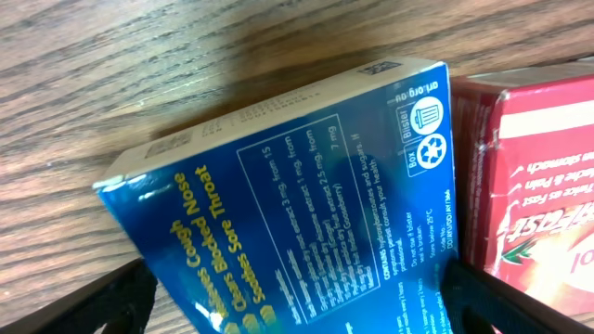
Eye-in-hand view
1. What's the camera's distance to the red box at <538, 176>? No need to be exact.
about 0.08 metres
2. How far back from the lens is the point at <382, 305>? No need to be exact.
about 0.09 metres
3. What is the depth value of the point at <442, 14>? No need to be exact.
about 0.09 metres
